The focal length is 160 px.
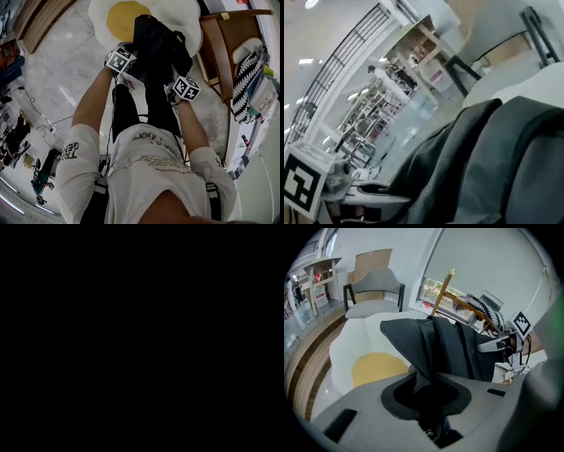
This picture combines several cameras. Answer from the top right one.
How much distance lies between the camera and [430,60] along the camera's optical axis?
218.1cm

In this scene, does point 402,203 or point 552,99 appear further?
point 552,99

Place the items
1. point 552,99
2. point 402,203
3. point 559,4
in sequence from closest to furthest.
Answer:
point 402,203, point 552,99, point 559,4

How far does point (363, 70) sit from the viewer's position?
22.588 ft

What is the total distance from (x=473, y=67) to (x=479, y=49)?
2.737 ft

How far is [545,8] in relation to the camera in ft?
1.69

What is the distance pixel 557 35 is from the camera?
536 millimetres

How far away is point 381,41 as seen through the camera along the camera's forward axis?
6584 millimetres

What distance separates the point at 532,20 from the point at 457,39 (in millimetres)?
1230

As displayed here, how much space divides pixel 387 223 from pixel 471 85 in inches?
65.47

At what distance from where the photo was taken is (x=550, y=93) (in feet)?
1.08

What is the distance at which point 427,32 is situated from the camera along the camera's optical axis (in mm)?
1631

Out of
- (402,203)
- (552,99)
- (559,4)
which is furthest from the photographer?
(559,4)

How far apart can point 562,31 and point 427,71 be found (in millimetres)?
1794

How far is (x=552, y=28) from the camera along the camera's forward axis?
0.54 meters

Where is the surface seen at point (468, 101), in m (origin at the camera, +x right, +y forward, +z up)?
(0.208, 0.791, 0.056)

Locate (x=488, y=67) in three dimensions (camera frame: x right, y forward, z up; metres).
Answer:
(0.597, 1.527, 0.455)

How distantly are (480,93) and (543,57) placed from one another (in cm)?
32.5

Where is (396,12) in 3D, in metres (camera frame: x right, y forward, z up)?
(-1.179, 5.709, 3.350)

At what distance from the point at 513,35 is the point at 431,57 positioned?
1044mm

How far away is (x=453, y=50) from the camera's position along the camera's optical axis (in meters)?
1.70

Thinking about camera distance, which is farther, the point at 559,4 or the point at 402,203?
the point at 559,4
